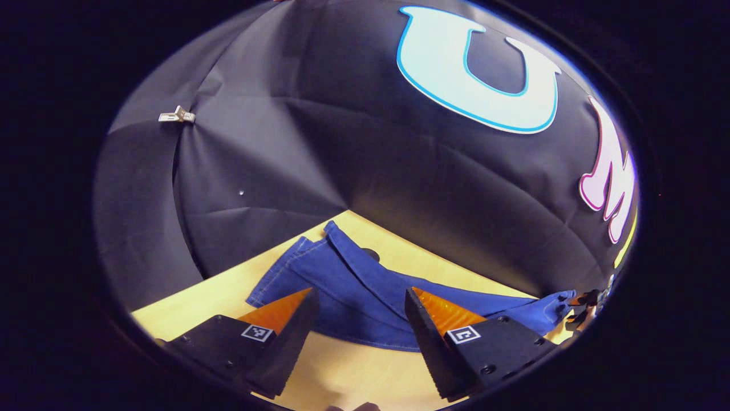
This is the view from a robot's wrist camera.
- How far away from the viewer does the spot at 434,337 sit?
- 6.8 cm, roughly.
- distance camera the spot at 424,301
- Around 11.1 cm.
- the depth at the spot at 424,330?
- 8.3 cm.
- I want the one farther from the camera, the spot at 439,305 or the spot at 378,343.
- The more distant is the spot at 378,343.
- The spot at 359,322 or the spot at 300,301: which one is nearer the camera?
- Looks like the spot at 300,301.
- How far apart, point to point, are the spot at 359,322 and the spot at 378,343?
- That's roughly 4.6 cm.
